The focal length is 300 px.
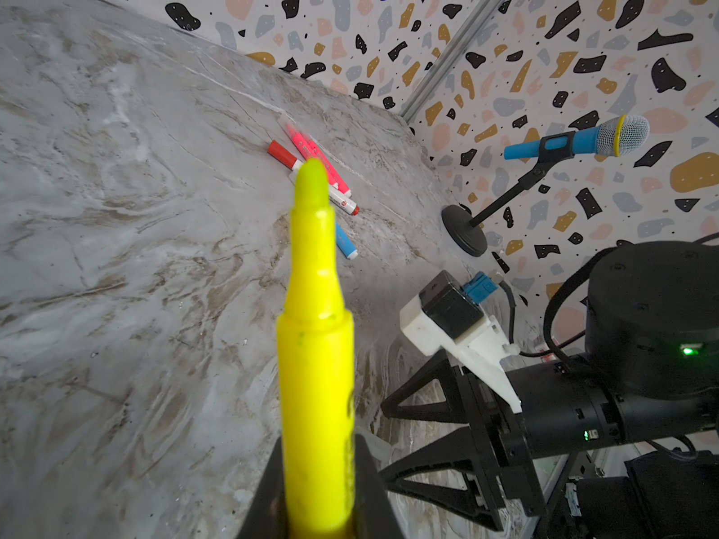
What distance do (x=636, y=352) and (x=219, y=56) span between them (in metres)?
0.559

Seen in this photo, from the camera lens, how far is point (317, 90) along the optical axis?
0.586 m

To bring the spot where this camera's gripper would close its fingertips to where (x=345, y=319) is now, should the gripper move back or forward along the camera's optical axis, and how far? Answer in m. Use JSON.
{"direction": "back", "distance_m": 0.039}

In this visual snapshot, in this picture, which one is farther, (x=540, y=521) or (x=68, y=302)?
(x=540, y=521)

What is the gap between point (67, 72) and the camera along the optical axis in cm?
26.8

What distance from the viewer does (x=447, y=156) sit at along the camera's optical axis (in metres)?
0.810

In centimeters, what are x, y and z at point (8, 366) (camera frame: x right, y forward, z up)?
(-20.0, 15.0, -5.1)

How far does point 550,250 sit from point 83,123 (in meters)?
0.786

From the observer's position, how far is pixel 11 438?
138 mm

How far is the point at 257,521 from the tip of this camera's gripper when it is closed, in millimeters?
41

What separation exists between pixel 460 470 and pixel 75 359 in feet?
0.822

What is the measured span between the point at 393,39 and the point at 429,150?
10.38 inches

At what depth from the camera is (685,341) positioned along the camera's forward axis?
154mm

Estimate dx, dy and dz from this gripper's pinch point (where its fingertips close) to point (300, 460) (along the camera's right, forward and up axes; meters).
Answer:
(0.000, -0.040, 0.021)

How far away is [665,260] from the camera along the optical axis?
18.1cm

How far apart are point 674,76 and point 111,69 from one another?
811 millimetres

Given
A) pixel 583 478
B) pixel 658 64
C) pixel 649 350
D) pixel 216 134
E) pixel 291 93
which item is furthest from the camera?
pixel 658 64

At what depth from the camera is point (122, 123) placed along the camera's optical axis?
278 mm

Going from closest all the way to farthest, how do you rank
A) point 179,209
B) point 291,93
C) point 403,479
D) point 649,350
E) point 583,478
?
point 649,350
point 403,479
point 179,209
point 583,478
point 291,93

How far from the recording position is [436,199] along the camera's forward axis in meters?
0.659

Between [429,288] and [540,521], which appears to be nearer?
[429,288]

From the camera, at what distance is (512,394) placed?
0.206 metres

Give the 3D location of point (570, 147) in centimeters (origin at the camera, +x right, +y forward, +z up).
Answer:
(32.0, 51.0, 17.5)

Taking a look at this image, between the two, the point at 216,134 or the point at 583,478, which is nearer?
the point at 216,134

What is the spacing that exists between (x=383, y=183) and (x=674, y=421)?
0.444 metres

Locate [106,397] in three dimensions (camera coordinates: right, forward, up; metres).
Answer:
(-0.159, 0.171, -0.075)

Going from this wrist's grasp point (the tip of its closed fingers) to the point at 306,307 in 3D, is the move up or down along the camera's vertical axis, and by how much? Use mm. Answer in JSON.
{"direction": "up", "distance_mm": 47}
